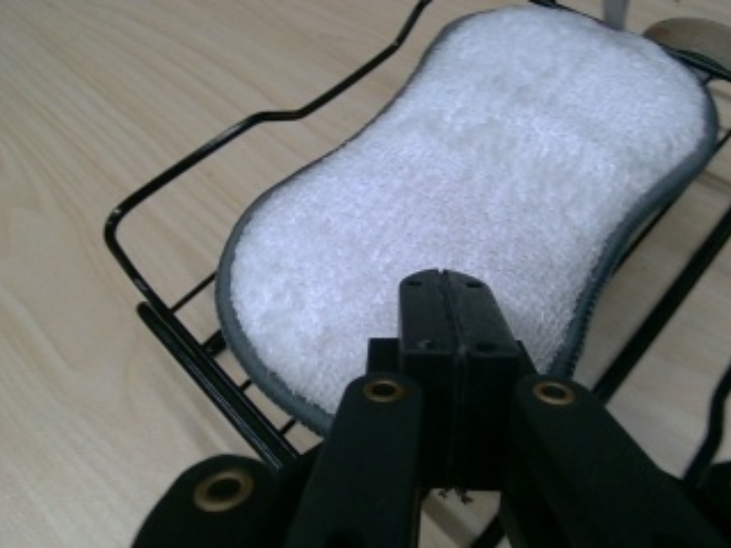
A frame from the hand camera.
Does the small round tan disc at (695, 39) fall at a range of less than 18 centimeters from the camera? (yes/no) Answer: No
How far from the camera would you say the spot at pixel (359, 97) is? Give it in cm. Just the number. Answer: 23.7
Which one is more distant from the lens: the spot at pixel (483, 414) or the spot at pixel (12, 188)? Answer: spot at pixel (12, 188)
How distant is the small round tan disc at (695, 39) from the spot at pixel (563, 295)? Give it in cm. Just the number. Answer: 21.3
